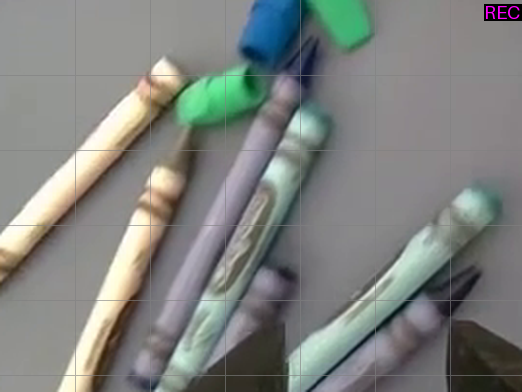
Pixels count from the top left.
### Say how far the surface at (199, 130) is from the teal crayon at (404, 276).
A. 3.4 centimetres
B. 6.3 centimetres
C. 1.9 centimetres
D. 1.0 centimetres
B

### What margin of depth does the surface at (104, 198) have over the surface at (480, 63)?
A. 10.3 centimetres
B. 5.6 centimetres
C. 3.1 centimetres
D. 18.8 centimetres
C

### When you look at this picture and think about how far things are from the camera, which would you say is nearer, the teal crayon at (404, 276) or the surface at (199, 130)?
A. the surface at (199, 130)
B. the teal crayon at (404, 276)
B

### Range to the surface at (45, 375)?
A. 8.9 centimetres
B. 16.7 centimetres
B

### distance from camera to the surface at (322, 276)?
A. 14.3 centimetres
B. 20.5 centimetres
A

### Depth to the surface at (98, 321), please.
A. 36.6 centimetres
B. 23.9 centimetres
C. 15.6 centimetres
C

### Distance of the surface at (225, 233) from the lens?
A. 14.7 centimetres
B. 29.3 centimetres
A

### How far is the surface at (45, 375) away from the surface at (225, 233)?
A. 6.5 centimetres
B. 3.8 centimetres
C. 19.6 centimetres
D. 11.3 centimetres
A

